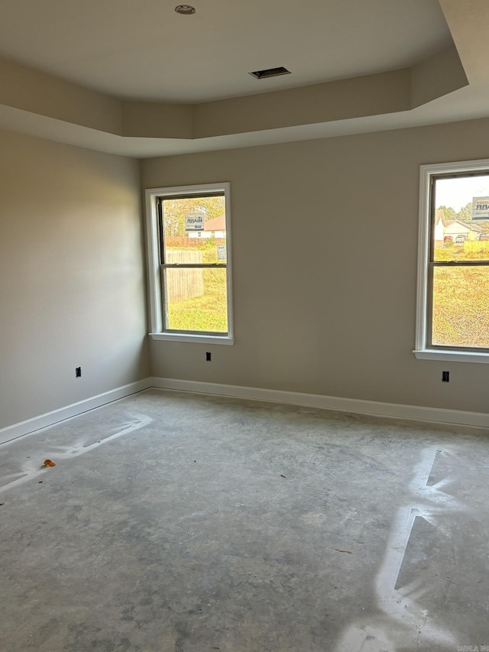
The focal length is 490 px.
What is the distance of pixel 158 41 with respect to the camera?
124 inches

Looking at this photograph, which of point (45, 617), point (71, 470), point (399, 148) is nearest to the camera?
point (45, 617)

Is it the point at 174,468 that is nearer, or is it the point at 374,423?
the point at 174,468

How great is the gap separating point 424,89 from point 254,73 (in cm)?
126

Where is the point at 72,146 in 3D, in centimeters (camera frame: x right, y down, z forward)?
(-163, -171, 466)

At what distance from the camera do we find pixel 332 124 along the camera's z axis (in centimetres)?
415

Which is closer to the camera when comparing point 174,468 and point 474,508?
point 474,508

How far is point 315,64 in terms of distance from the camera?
3.59 metres

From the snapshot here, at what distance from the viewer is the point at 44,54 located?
3.32m

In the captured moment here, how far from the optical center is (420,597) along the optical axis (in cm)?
217

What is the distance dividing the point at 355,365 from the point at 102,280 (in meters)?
2.72

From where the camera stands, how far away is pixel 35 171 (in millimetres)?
4293

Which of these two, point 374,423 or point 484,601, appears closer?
point 484,601

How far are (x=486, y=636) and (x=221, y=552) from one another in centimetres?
123

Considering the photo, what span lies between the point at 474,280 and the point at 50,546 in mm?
3780

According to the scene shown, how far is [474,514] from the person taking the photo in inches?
112

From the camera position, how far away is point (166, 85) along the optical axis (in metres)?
4.02

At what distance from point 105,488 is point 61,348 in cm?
182

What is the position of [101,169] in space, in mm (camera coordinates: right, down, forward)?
(-1464, -1601, 5020)

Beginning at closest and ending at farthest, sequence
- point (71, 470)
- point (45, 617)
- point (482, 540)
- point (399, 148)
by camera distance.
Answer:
point (45, 617) → point (482, 540) → point (71, 470) → point (399, 148)

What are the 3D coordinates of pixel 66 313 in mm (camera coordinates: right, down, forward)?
(-1699, -124, 4676)

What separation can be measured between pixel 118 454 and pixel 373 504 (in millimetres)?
1955

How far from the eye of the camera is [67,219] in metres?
4.64
